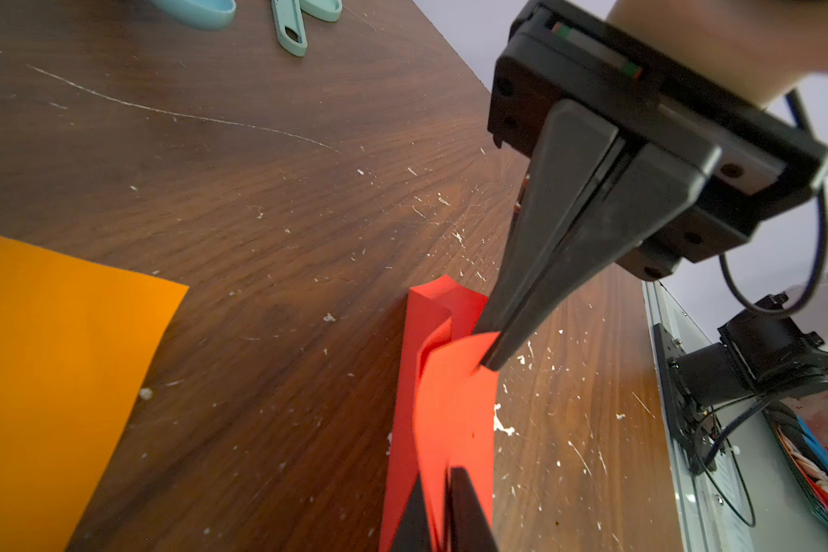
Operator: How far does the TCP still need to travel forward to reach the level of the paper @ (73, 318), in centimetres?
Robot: Around 2.9 cm forward.
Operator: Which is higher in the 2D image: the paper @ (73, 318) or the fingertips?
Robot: The paper @ (73, 318) is higher in the 2D image.
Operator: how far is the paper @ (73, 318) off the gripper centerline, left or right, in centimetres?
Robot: Close to 12.1 cm to the left.
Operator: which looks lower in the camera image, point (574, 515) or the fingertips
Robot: Point (574, 515) is lower in the camera image.
